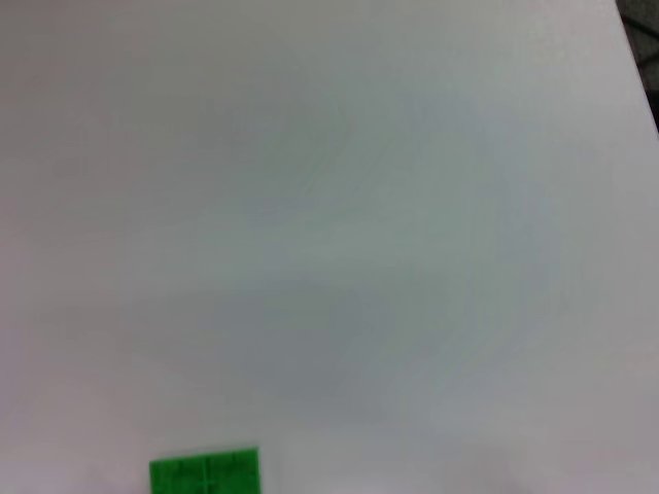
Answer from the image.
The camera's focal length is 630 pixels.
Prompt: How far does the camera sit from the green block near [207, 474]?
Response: About 19.3cm.

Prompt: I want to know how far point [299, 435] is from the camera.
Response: About 19.9cm from the camera.

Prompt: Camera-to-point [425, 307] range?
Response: Somewhere near 20.8cm.

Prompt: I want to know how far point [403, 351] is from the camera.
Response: About 20.5cm from the camera.

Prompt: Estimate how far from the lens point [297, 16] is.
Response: It's 22.4cm away.

